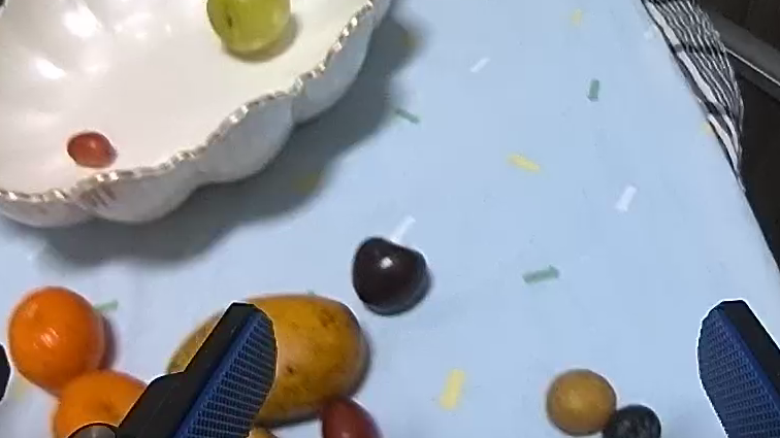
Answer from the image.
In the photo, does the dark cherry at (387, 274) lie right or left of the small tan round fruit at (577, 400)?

left

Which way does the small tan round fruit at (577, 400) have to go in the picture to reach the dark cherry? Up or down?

up

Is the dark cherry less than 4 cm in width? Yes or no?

Yes.

